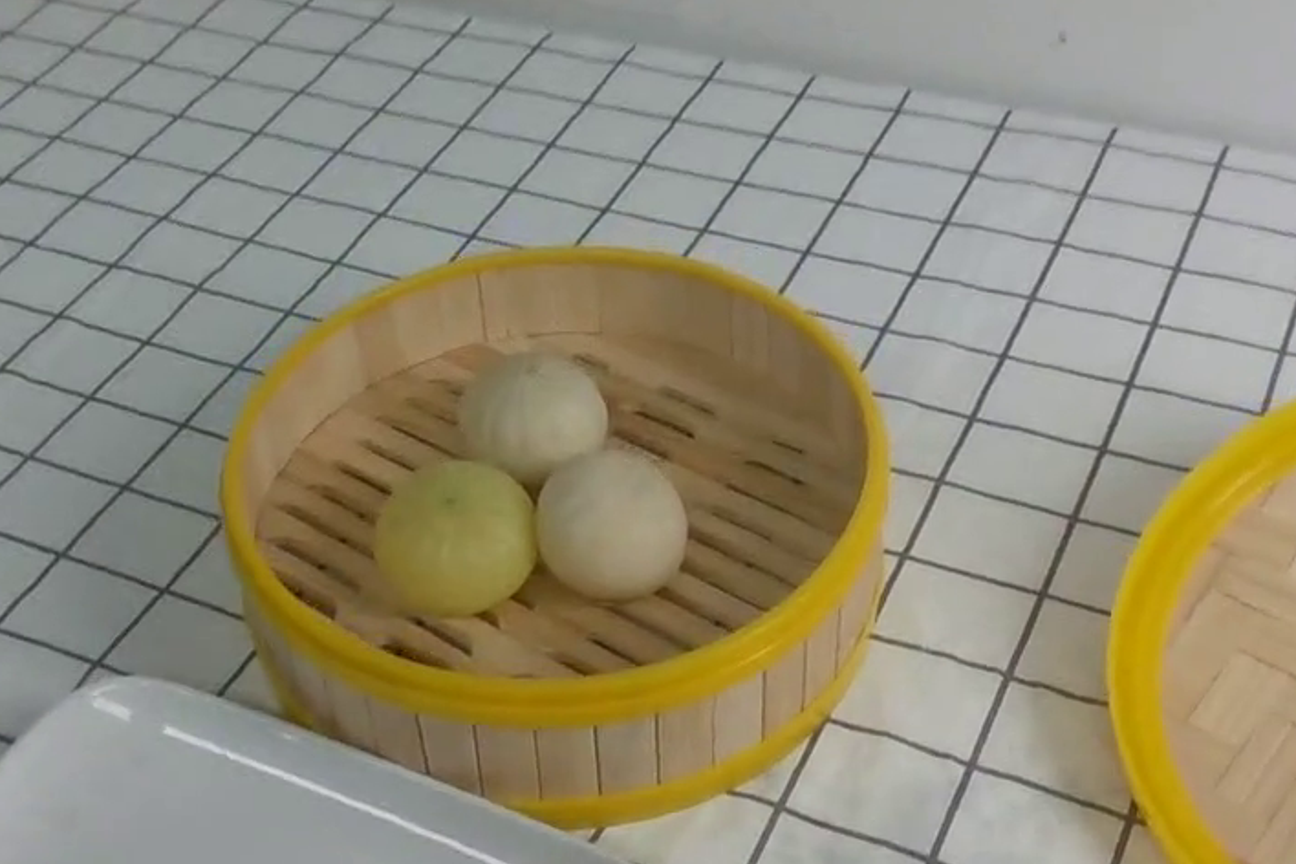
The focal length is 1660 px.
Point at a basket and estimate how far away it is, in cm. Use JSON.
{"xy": [594, 712], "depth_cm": 48.5}
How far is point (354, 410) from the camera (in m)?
0.626
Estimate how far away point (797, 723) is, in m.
0.531
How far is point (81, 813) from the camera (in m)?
0.541
